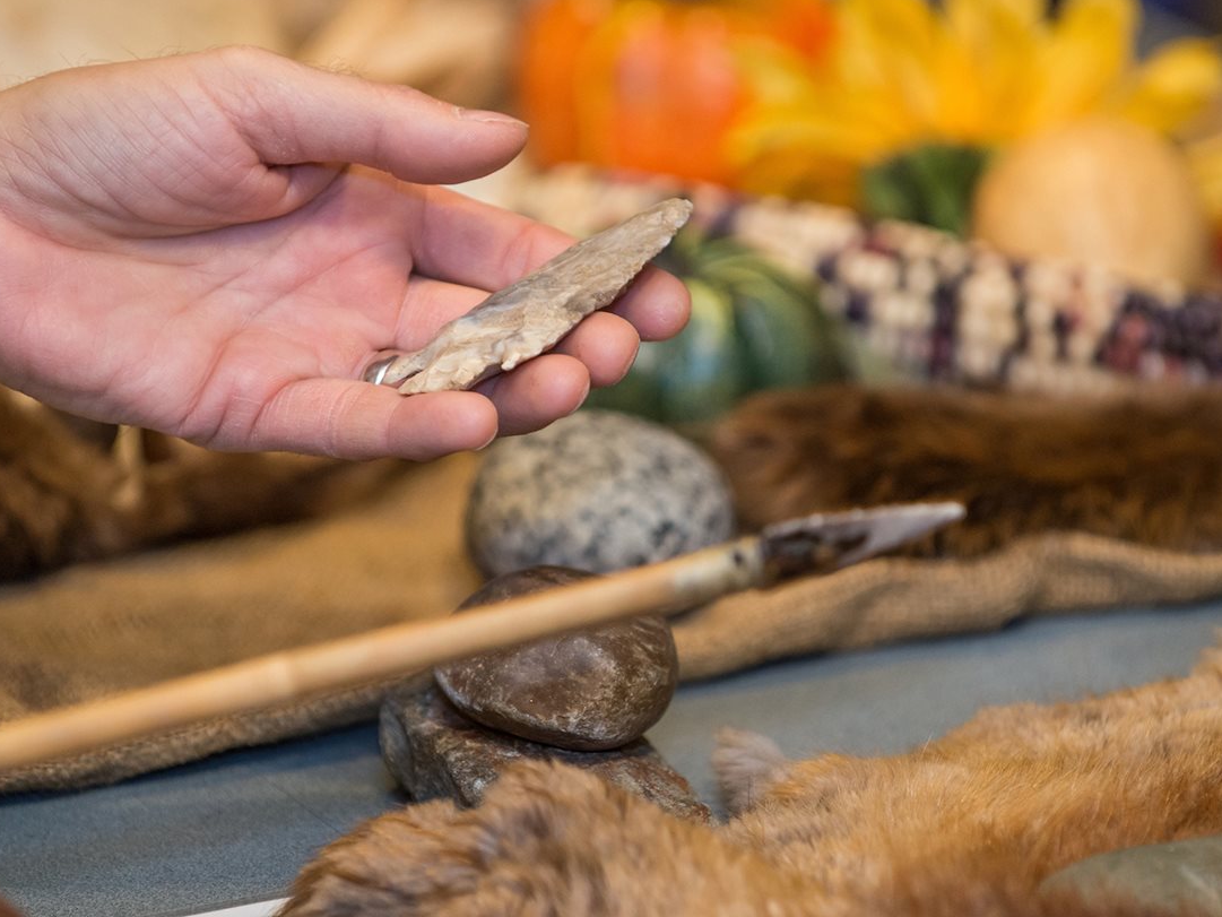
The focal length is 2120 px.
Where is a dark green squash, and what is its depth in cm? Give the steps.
Position in the image: (728, 339)
Endpoints: (591, 405), (813, 291)
Size in pixels = √((813 - 591)² + (405 - 291)²) = 250 px
Physical size ≈ 7.3 cm
Distance from the camera = focal length × physical size / size in pixels = 2120 × 7.3 / 250 = 61.9 cm
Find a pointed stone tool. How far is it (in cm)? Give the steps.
Position in the image: (536, 309)
Endpoints: (377, 383), (693, 207)
Size in pixels = √((693 - 377)² + (383 - 207)²) = 362 px
Physical size ≈ 7.7 cm
Distance from the camera = focal length × physical size / size in pixels = 2120 × 7.7 / 362 = 45.1 cm
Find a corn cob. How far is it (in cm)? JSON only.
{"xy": [993, 303], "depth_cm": 63.0}
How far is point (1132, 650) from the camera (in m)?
0.523
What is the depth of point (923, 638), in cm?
53.4
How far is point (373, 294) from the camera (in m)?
0.493
